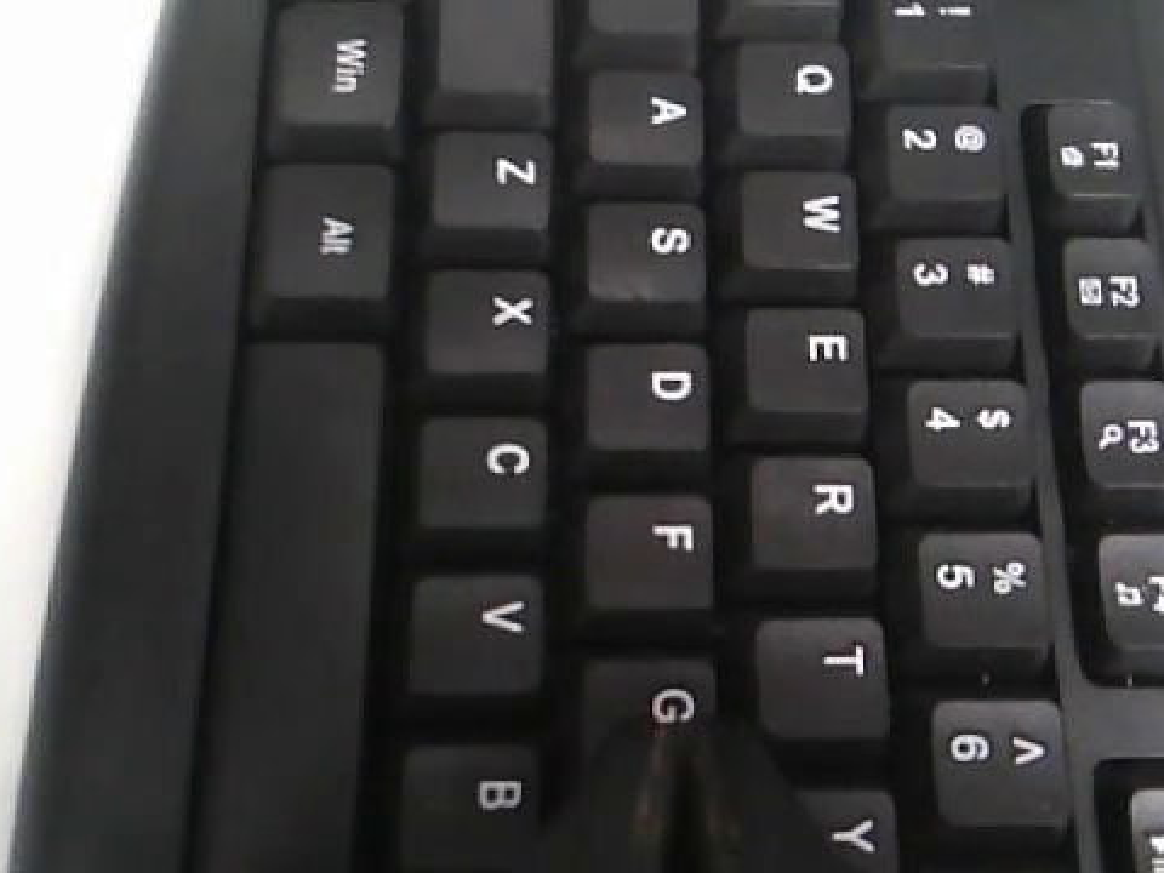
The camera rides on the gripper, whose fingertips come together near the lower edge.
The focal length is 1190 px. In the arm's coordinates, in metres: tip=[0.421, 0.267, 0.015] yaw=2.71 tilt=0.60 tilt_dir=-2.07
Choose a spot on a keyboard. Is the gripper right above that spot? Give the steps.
Keyboard: at (583, 364)
Spot straight below the gripper: (675, 865)
Offset right in the image: about -0.012 m
Offset up in the image: about 0.057 m
Image right, in the arm's axes = (cos(yaw), sin(yaw)) = (cos(2.71), sin(2.71)) = (-0.908, 0.418)
Image up, in the arm's axes = (-sin(yaw), cos(yaw)) = (-0.418, -0.908)
Move = offset right * image right + offset up * image up = -0.012 * (-0.908, 0.418) + 0.057 * (-0.418, -0.908) = (-0.013, -0.057) m
Goal = tip + move = (0.421, 0.267) + (-0.013, -0.057) = (0.408, 0.210) m
Distance to move = sqrt((-0.013)^2 + (-0.057)^2) = 0.058 m
Lined up (within 0.02 m)? 0.058 >= 0.02, so no
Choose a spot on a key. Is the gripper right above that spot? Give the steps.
Key: at (323, 217)
Spot straight below the gripper: (675, 865)
Offset right in the image: about -0.045 m
Offset up in the image: about 0.075 m
Image right, in the arm's axes = (cos(yaw), sin(yaw)) = (cos(2.71), sin(2.71)) = (-0.908, 0.418)
Image up, in the arm's axes = (-sin(yaw), cos(yaw)) = (-0.418, -0.908)
Move = offset right * image right + offset up * image up = -0.045 * (-0.908, 0.418) + 0.075 * (-0.418, -0.908) = (0.010, -0.087) m
Goal = tip + move = (0.421, 0.267) + (0.010, -0.087) = (0.431, 0.180) m
Distance to move = sqrt(0.010^2 + (-0.087)^2) = 0.088 m
Lined up (within 0.02 m)? 0.088 >= 0.02, so no
